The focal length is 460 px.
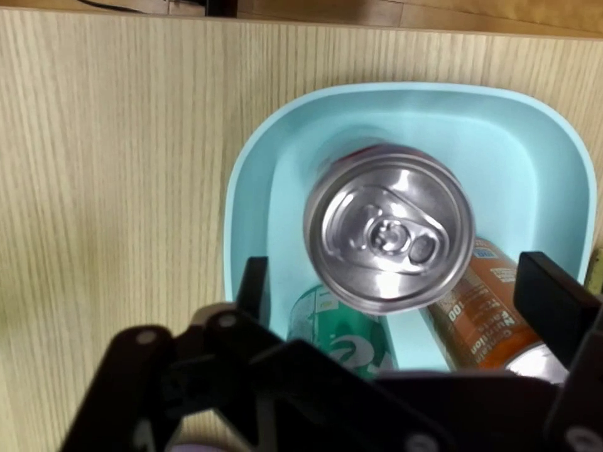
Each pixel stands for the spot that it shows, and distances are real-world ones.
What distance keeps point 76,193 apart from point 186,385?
188mm

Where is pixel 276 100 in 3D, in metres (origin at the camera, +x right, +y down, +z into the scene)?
(-0.013, -0.066, 0.240)

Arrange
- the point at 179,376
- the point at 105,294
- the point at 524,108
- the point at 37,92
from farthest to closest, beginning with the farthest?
the point at 105,294, the point at 37,92, the point at 524,108, the point at 179,376

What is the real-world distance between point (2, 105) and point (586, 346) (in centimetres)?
27.4

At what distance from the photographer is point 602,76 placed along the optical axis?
23.5 cm

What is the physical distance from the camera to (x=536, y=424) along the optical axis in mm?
81

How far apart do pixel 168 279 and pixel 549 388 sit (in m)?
0.223

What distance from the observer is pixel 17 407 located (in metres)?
0.301

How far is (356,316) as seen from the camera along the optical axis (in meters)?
0.226

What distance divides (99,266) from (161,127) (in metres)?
0.091

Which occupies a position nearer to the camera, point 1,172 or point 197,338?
point 197,338

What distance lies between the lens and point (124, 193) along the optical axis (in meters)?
0.256

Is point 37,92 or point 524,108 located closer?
point 524,108

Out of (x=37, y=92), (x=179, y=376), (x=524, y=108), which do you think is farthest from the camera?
(x=37, y=92)

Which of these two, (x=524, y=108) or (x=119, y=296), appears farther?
(x=119, y=296)

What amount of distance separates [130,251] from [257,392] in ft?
0.636

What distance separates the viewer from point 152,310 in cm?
27.8

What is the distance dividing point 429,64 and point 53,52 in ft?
0.629

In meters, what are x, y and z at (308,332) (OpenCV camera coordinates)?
(0.003, 0.052, 0.222)

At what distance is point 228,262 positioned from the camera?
235 mm

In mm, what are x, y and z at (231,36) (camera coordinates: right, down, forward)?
(-35, -96, 230)

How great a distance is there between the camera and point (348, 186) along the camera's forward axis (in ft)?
0.516

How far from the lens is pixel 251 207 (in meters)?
0.244
